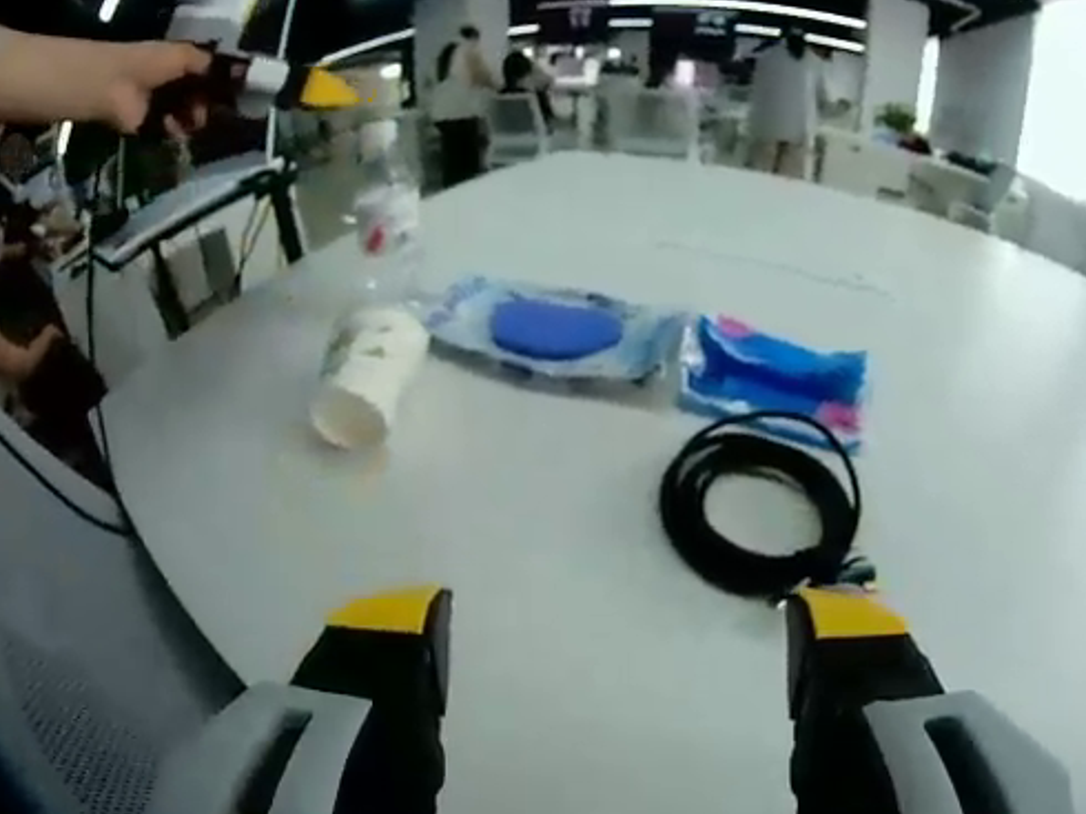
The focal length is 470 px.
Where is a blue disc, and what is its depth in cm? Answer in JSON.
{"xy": [544, 329], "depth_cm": 35.8}
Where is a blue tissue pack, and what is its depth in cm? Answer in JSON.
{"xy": [741, 371], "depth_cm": 31.2}
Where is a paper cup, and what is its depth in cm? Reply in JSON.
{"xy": [375, 351], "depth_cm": 25.9}
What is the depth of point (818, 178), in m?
2.721
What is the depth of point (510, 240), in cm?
55.7
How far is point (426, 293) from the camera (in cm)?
43.8
